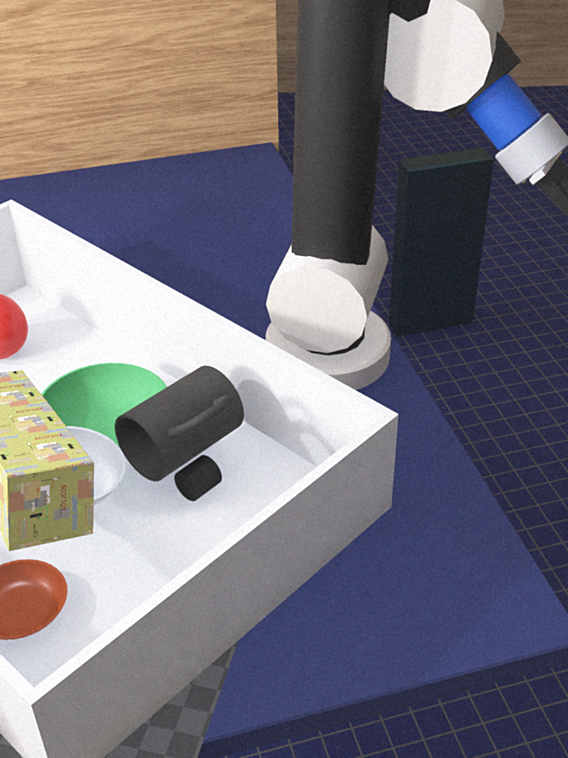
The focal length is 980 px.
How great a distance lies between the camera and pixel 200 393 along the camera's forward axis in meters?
0.95

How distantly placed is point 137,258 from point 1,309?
0.26 metres

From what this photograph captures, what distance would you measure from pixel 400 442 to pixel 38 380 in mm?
417

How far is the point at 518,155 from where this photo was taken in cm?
93.9

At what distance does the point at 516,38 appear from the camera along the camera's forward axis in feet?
11.04

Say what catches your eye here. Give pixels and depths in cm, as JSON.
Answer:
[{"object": "cylinder", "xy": [197, 477], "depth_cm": 94.8}, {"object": "mug", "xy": [179, 423], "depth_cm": 92.3}]

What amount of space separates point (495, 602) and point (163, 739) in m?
0.31

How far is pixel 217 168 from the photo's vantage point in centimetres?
152.4

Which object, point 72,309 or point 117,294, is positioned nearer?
point 117,294

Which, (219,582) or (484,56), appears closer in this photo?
(219,582)

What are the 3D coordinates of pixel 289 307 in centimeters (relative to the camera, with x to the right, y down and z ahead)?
(0.6, -7.6, 104.2)

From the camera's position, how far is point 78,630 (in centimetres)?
84.7

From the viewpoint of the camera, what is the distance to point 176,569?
897 millimetres

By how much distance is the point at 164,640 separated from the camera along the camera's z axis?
75.0 cm

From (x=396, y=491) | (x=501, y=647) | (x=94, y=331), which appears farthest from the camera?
(x=94, y=331)

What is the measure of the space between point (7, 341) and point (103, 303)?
0.390ft

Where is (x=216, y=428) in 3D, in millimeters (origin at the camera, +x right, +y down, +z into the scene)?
(-66, 48, 952)

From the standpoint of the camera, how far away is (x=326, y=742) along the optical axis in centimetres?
151.5
